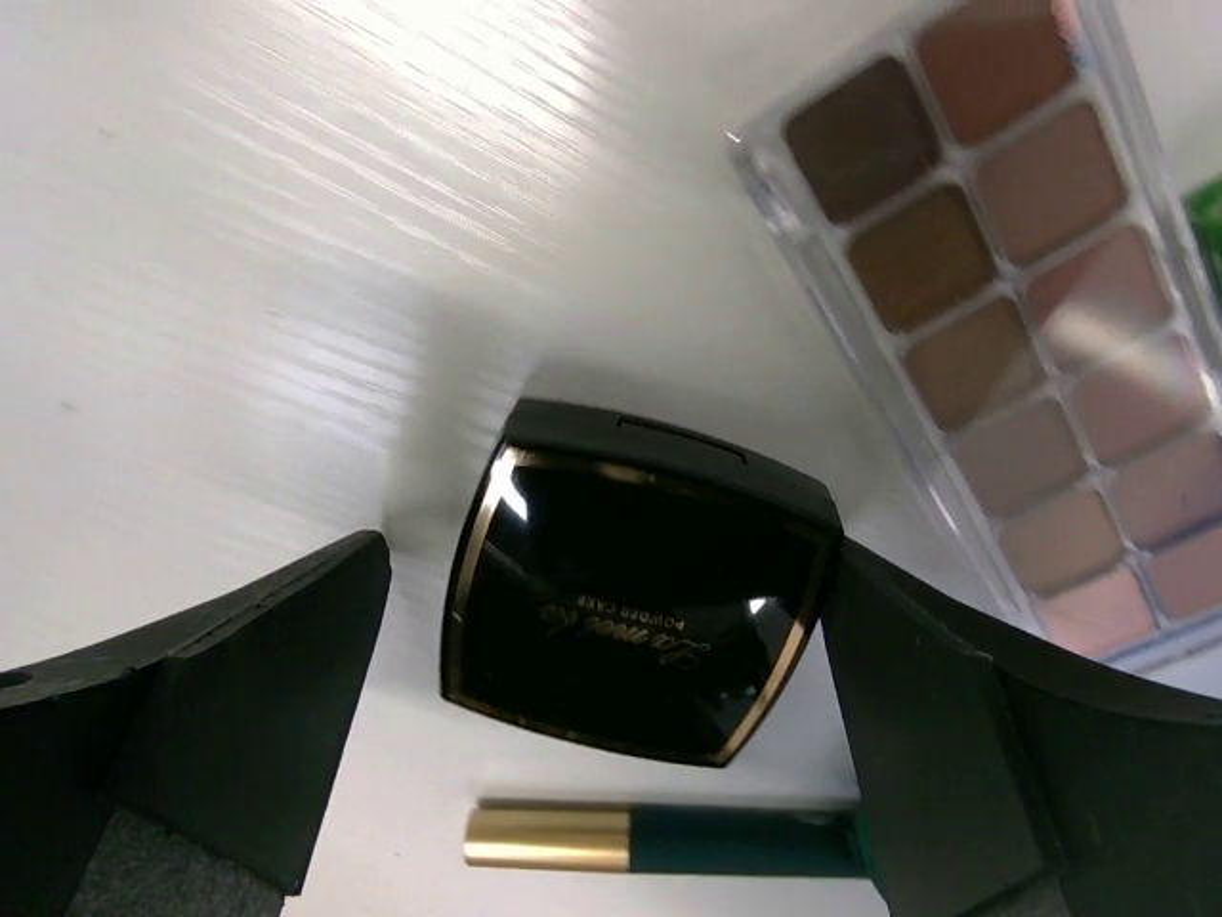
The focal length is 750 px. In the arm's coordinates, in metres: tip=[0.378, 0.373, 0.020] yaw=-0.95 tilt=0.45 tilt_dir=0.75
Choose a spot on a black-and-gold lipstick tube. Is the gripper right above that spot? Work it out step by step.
Black-and-gold lipstick tube: pixel (516, 835)
Going straight down, the gripper lands at: (598, 549)
Offset right in the image ≈ -0.021 m
Offset up in the image ≈ -0.080 m
Image right, in the arm's axes = (cos(yaw), sin(yaw)) = (cos(-0.95), sin(-0.95)) = (0.582, -0.813)
Image up, in the arm's axes = (-sin(yaw), cos(yaw)) = (0.813, 0.582)
Move = offset right × image right + offset up × image up = -0.021 × (0.582, -0.813) + (-0.080) × (0.813, 0.582) = (-0.077, -0.029) m
New position = tip + move = (0.378, 0.373) + (-0.077, -0.029) = (0.301, 0.344) m
Length of the move = √((-0.077)² + (-0.029)²) = 0.082 m
Lined up (within 0.02 m)? 0.082 ≥ 0.02, so no
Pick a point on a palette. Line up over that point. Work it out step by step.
Palette: pixel (961, 191)
Going straight down, the gripper lands at: (598, 549)
Offset right in the image ≈ 0.057 m
Offset up in the image ≈ 0.068 m
Image right, in the arm's axes = (cos(yaw), sin(yaw)) = (cos(-0.95), sin(-0.95)) = (0.582, -0.813)
Image up, in the arm's axes = (-sin(yaw), cos(yaw)) = (0.813, 0.582)
Move = offset right × image right + offset up × image up = 0.057 × (0.582, -0.813) + 0.068 × (0.813, 0.582) = (0.088, -0.007) m
New position = tip + move = (0.378, 0.373) + (0.088, -0.007) = (0.466, 0.366) m
Length of the move = √(0.088² + (-0.007)²) = 0.088 m
Lined up before moving (within 0.02 m)? 0.088 ≥ 0.02, so no
